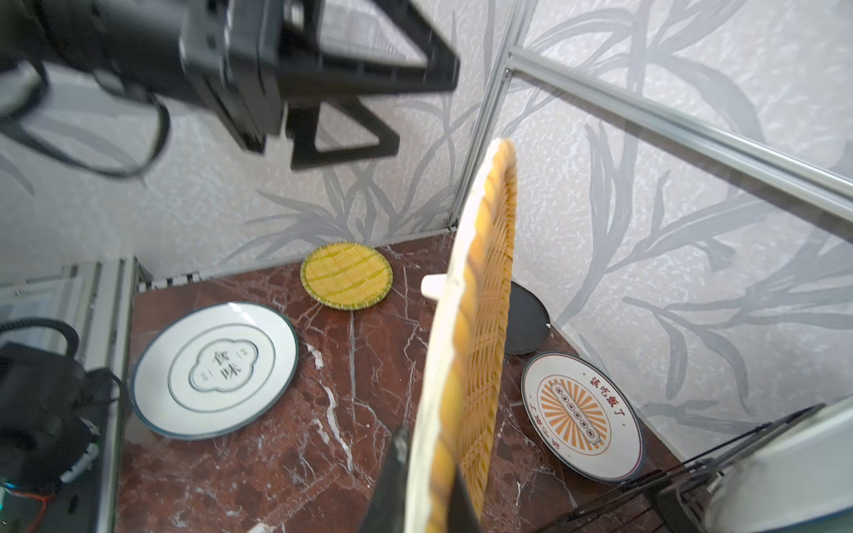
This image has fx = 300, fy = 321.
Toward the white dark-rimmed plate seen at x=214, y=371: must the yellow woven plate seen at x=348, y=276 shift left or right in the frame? Left
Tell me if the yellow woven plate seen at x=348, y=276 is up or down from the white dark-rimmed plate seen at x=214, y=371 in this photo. Up
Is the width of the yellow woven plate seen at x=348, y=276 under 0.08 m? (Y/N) N
